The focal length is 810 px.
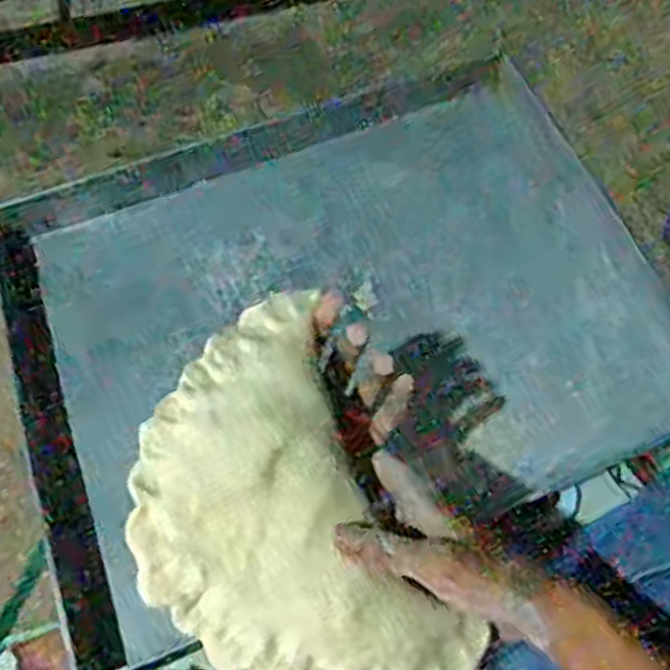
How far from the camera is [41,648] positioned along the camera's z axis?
0.616m

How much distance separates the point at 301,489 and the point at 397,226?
0.368m

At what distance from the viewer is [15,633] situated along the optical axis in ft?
2.060

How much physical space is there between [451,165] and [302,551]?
1.339 ft

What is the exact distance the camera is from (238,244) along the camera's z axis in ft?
2.482

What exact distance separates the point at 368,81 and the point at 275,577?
461mm

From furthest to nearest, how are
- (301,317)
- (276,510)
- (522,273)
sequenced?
(522,273), (301,317), (276,510)

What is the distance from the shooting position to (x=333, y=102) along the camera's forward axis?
0.726 meters

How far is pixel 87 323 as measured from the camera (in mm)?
749

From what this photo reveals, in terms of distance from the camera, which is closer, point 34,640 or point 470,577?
point 470,577

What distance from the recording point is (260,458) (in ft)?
1.393

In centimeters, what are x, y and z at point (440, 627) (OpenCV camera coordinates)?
(5.5, 14.9, 41.9)

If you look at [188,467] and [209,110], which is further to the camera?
[209,110]

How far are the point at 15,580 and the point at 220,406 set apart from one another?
1.030 feet

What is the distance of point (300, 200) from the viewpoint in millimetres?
743

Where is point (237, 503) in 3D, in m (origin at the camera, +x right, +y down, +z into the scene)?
(-0.048, 0.085, 0.424)

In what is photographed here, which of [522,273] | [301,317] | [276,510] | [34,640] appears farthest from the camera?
[522,273]

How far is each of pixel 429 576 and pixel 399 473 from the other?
6.8 centimetres

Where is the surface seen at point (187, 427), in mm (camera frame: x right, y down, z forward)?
(-76, 48, 437)

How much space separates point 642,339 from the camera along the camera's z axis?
65.8cm

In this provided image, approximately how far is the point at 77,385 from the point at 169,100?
273mm

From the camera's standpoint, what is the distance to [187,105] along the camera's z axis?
2.498 feet

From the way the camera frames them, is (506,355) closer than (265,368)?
No
